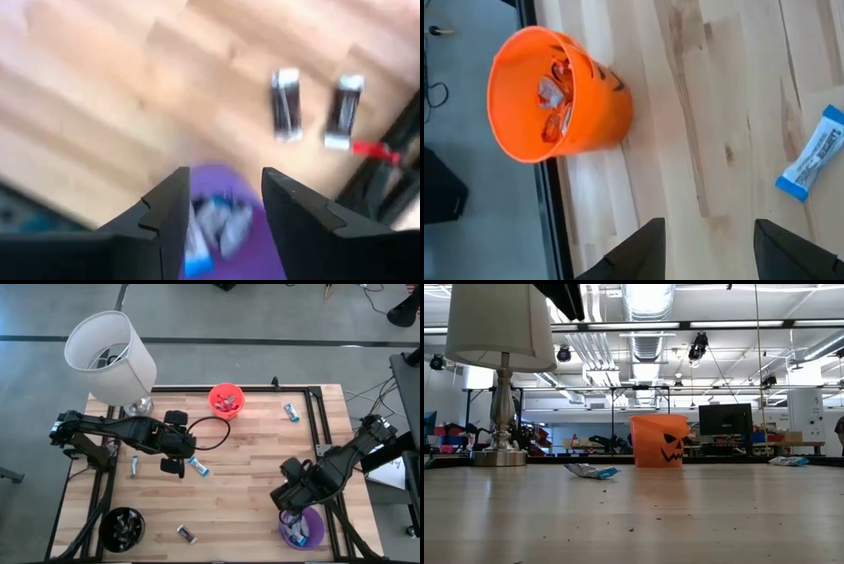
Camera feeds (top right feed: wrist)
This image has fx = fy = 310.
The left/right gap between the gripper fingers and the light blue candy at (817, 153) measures 0.120 m to the right.
